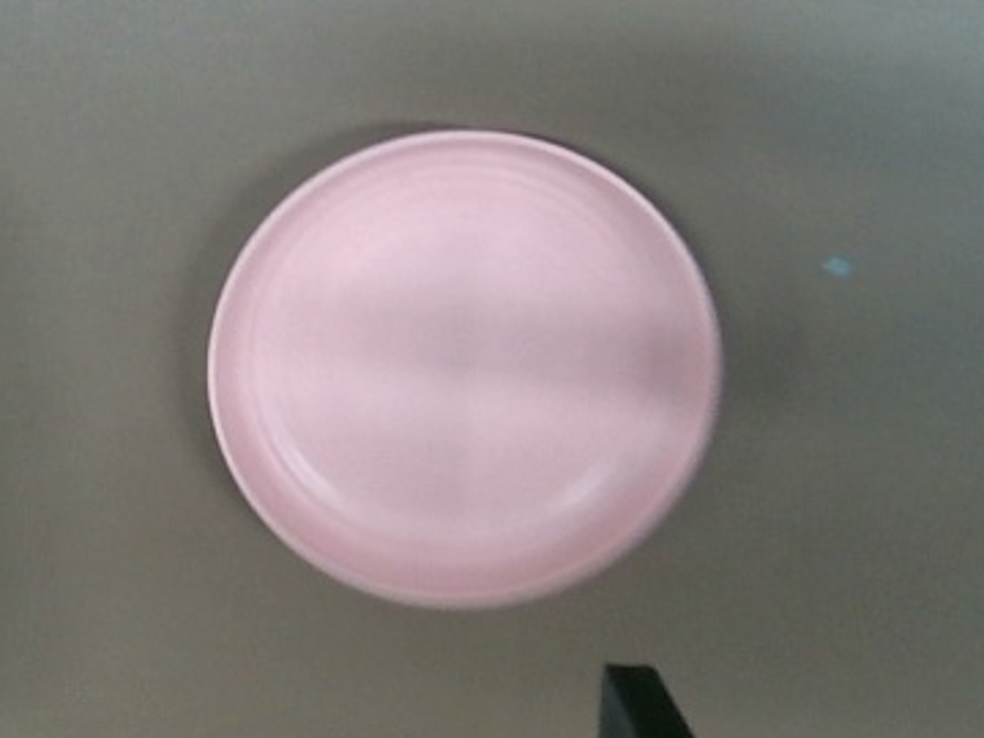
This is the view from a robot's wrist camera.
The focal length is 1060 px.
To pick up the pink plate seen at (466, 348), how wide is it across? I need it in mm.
It measures about 201 mm.

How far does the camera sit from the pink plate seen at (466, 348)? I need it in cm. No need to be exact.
I'd estimate 43 cm.

